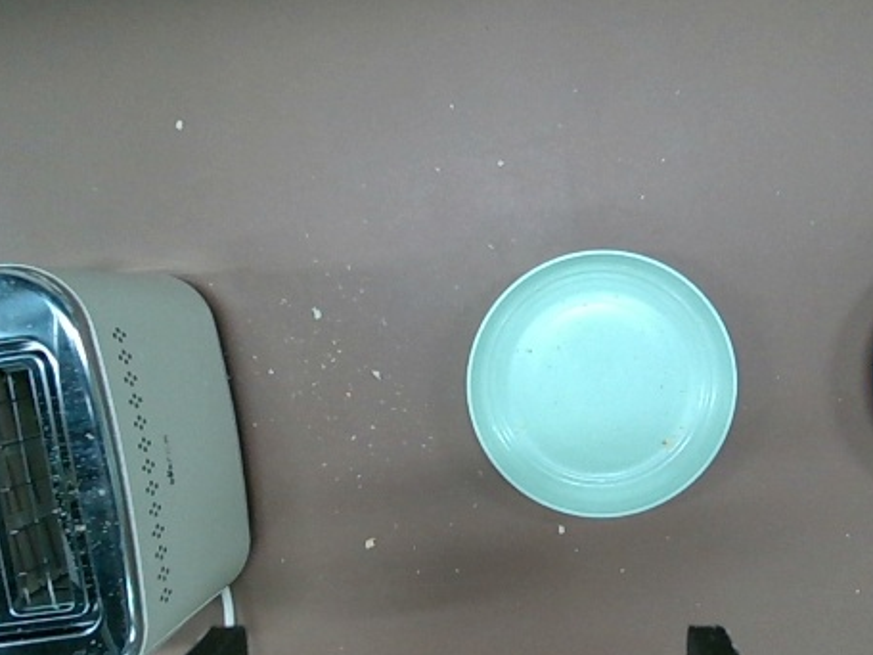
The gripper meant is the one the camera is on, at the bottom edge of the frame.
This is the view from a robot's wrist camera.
remaining stroke from fingertips to the toaster located at (167, 449): 29.5 centimeters
the toaster located at (167, 449) lateral offset from the gripper axis: left by 20.8 centimeters
